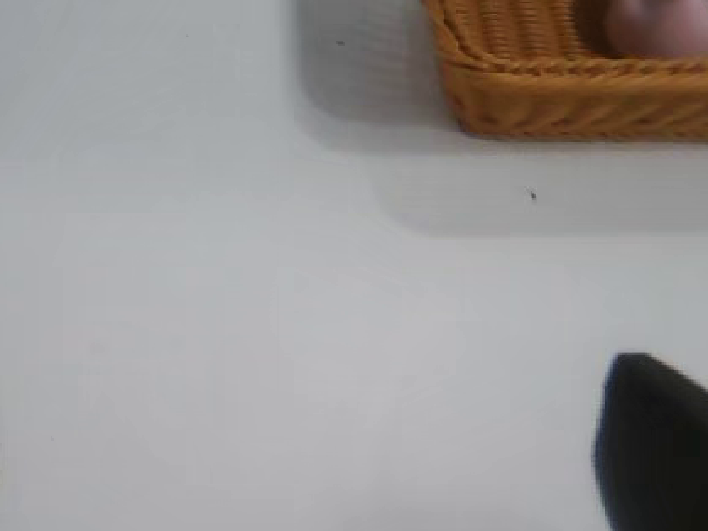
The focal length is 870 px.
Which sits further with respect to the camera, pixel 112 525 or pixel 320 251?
pixel 320 251

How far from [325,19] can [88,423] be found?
289 mm

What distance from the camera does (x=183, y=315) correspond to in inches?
16.05

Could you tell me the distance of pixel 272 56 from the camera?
512 mm

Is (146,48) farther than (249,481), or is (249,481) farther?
(146,48)

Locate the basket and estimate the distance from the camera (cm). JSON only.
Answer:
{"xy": [600, 107], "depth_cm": 44.0}

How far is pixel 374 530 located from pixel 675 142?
0.898ft

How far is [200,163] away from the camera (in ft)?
1.512

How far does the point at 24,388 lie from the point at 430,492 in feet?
0.594

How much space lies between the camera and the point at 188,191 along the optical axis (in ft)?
1.475

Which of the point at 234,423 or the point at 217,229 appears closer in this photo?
the point at 234,423

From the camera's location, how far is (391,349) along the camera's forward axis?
1.334ft

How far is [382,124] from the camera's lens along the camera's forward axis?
487mm

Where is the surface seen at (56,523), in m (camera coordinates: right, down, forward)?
(-0.119, 0.103, 0.351)

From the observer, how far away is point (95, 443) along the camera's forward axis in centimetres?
37.0

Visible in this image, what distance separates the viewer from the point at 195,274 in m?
0.421

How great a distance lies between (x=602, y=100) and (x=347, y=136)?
13.4 centimetres

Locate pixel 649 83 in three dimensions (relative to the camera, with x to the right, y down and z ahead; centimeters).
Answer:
(13.7, -8.4, 41.0)
